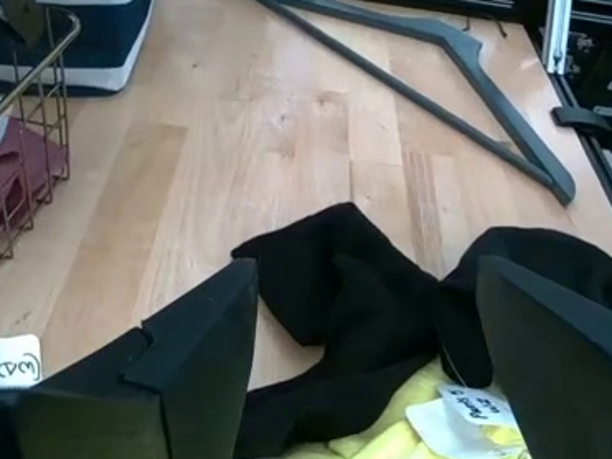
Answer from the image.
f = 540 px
Input: In the end effector frame, what up/down move lines me up with the yellow cloth at pixel (385, 449)? [inches] Reply in plain English.
Output: Target offset 5.2 in down.
Input: Say whether I should move up or down, in my camera's view, to point at the black cloth at pixel (348, 294). Reply in plain English.
Output: Go down to aim at the black cloth at pixel (348, 294).
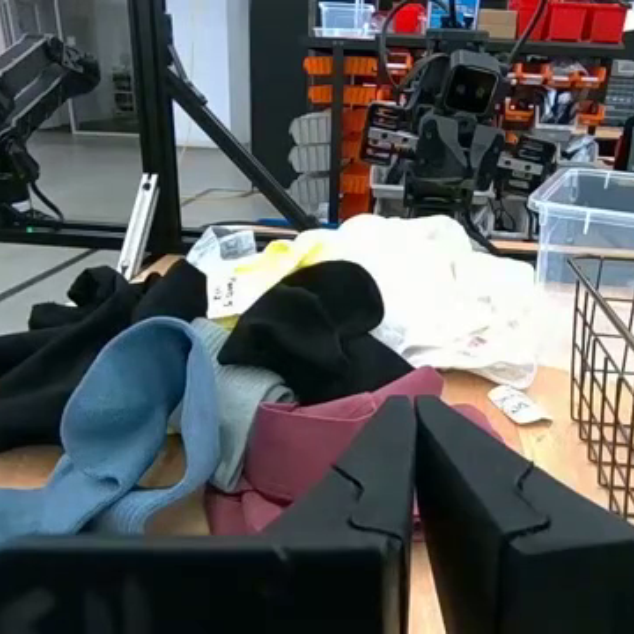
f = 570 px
Input: In the end effector frame, what up/down move lines me up with the maroon cloth at pixel (302, 437)? [inches] Reply in plain English.
Output: Target offset 4.5 in down.
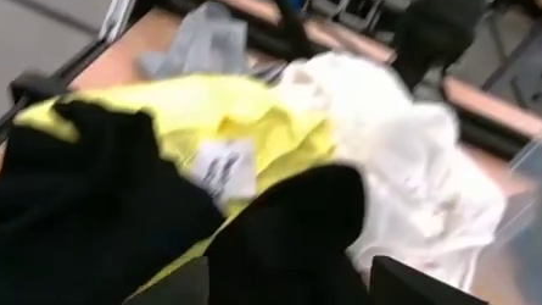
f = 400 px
Input: In the end effector frame, what up/down move lines me up with the grey cloth at pixel (206, 50)? [inches] Reply in plain English.
Output: Target offset 2.4 in up.
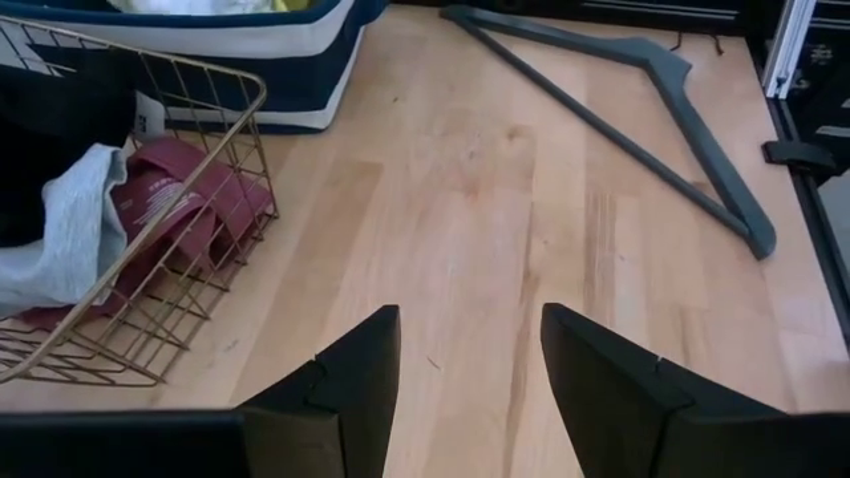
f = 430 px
Input: In the end effector frame, what up/down move lines me up with the black cloth at pixel (69, 112)? [inches] Reply in plain English.
Output: Target offset 1.6 in up.
